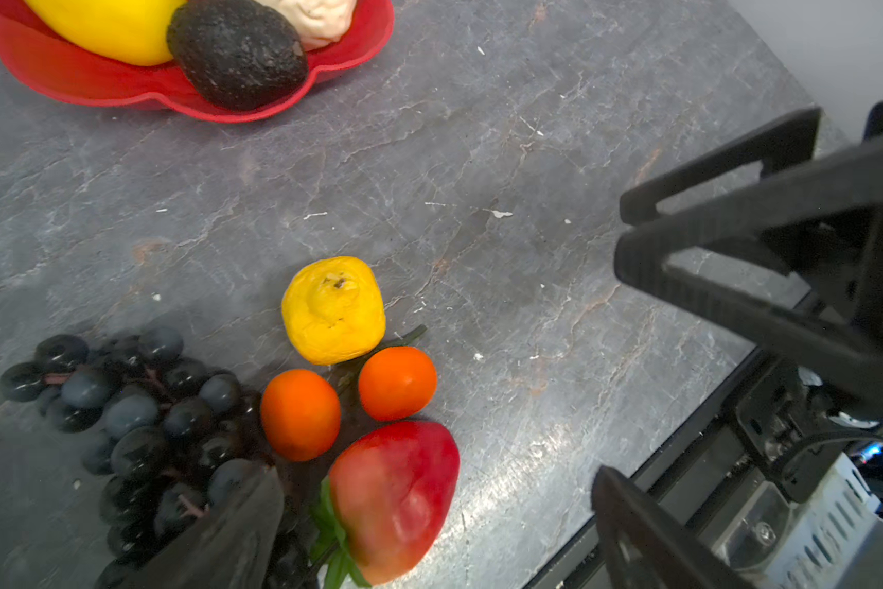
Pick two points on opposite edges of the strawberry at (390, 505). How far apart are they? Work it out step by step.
Actual size ≈ 6.3 cm
Endpoints: (316, 504), (450, 506)
Size in pixels = sqrt((450 - 316)^2 + (506 - 504)^2) = 134 px
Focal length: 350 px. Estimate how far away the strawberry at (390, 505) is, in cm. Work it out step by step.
Distance from the camera = focal length * actual size / size in pixels = 350 * 6.3 / 134 = 16.5 cm
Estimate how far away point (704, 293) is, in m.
0.10
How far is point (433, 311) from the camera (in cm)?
23.2
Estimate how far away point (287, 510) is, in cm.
14.2
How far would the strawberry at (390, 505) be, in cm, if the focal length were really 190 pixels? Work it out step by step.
Distance from the camera = focal length * actual size / size in pixels = 190 * 6.3 / 134 = 8.9 cm
